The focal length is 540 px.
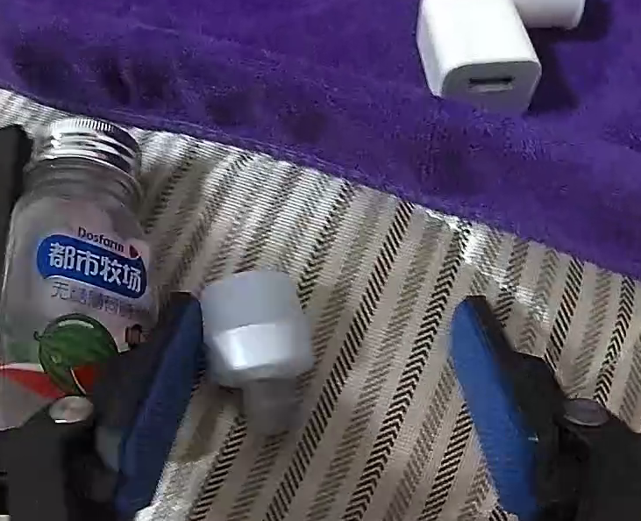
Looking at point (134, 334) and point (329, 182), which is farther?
point (329, 182)

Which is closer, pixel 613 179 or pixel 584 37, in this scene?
pixel 613 179

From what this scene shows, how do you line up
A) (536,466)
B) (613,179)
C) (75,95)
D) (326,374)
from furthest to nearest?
(75,95) > (326,374) > (613,179) > (536,466)

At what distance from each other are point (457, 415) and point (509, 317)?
1.08 inches

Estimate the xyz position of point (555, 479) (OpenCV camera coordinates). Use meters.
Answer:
(0.034, 0.034, 0.070)

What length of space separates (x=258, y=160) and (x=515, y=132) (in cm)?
7.3

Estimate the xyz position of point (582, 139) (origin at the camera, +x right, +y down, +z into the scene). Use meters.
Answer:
(0.055, -0.023, 0.101)

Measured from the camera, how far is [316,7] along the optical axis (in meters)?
0.163

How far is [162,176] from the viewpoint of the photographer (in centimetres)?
14.8

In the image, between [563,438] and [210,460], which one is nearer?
[563,438]

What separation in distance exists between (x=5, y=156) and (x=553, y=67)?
0.570ft

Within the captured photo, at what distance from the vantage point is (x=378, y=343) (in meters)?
0.128

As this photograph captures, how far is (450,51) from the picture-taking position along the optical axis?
124 mm

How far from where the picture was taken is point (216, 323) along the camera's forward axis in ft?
0.359

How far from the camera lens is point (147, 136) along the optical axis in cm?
15.3

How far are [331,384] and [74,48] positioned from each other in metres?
0.111

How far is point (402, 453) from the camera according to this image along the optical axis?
0.388 ft

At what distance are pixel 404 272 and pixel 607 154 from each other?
5.7 centimetres

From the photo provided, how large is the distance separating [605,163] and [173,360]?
0.094 meters

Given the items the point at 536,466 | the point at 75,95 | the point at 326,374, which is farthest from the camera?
the point at 75,95

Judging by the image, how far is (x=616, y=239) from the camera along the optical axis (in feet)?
0.380

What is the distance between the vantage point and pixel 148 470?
0.256 feet

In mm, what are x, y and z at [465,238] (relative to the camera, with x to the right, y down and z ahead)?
(37, -5, 136)
